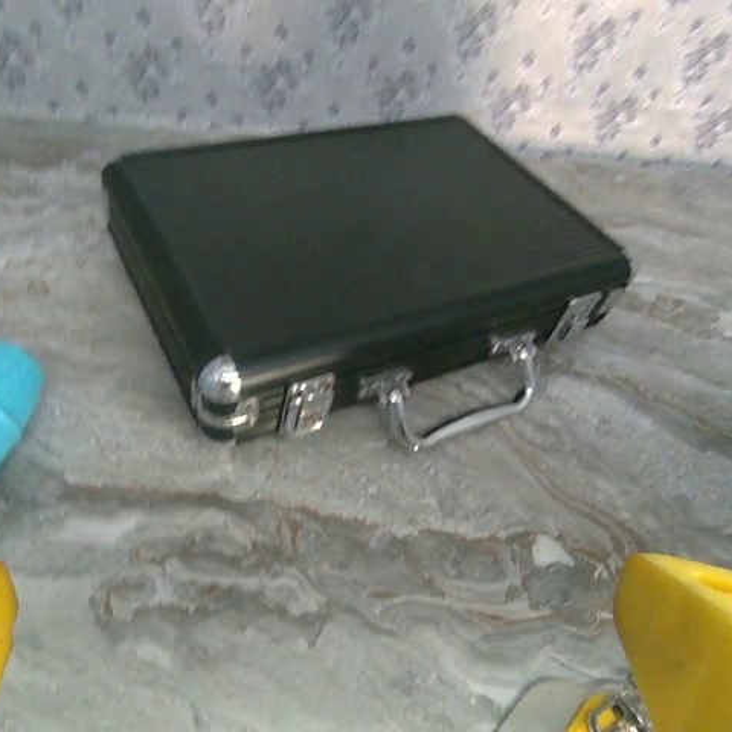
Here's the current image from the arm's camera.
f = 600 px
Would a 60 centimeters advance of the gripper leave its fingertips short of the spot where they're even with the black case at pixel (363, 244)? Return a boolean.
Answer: false
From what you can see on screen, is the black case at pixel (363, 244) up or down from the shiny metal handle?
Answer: up
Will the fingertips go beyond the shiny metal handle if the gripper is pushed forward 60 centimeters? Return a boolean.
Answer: true
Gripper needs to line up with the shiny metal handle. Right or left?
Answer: right
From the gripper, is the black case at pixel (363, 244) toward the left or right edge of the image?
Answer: right
